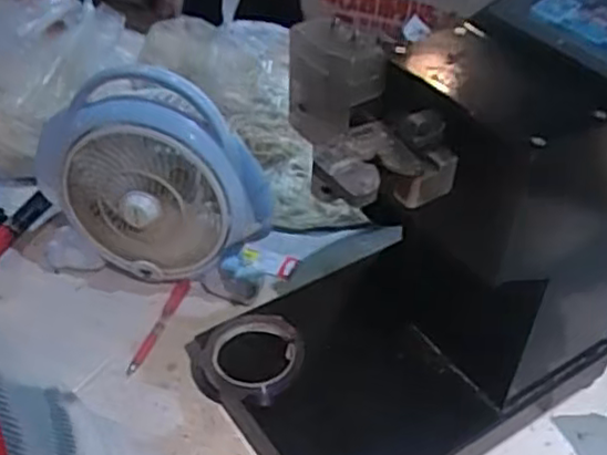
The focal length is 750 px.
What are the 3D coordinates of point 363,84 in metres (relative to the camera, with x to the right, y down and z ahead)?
(0.043, -0.102, 0.539)

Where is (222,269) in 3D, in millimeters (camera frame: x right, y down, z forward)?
(-93, 48, 856)

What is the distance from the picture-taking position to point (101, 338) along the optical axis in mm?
845

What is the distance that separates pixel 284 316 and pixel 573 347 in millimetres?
303

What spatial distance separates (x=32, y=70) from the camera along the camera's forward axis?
1.02 m

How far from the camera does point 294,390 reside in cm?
72.8

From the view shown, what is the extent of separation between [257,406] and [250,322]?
97 millimetres

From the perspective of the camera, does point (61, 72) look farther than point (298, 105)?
Yes

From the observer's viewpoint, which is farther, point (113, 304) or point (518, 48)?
point (113, 304)

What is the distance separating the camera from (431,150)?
0.51 m

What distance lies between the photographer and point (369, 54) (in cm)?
53.1

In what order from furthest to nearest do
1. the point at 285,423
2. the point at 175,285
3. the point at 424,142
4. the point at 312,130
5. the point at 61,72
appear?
the point at 61,72, the point at 175,285, the point at 285,423, the point at 312,130, the point at 424,142

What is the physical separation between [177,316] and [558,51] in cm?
52.6

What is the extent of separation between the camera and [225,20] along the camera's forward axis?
952 millimetres

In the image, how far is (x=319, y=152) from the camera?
51.0cm

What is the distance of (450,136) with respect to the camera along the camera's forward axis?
1.684 ft

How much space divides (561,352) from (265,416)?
0.31 m

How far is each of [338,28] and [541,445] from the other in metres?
0.46

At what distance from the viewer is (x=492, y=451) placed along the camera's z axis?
28.51 inches

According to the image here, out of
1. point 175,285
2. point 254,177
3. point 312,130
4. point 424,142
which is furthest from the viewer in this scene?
point 175,285

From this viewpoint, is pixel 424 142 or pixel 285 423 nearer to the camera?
pixel 424 142

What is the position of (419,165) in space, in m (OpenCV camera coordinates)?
(0.078, -0.041, 0.501)

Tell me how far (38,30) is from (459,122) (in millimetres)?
705
